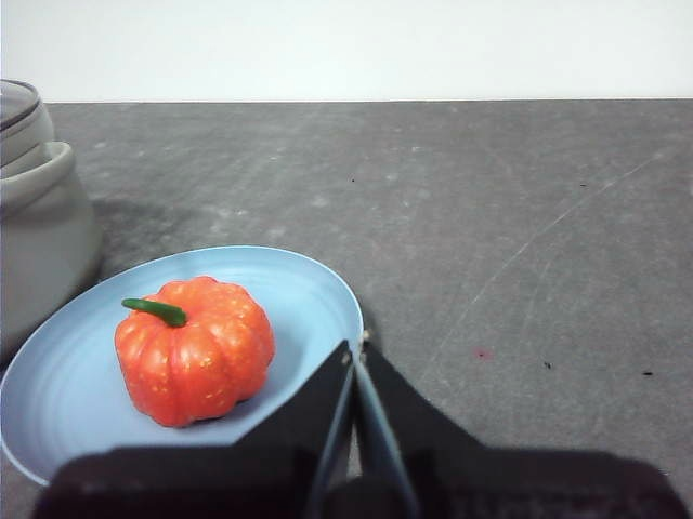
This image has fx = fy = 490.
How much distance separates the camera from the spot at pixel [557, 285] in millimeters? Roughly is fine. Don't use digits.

Three hundred forty-three millimetres

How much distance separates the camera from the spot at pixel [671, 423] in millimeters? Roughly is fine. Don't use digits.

Two hundred forty-six millimetres

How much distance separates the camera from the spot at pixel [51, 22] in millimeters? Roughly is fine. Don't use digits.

Seven hundred seventy-nine millimetres

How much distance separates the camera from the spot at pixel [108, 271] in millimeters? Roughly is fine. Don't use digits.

Three hundred ninety-seven millimetres

